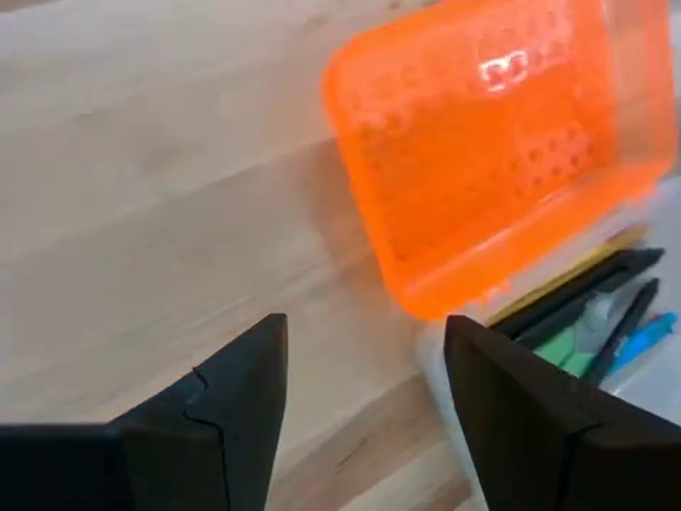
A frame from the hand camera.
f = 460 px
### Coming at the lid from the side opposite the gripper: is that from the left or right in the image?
right

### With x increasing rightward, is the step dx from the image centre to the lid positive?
yes

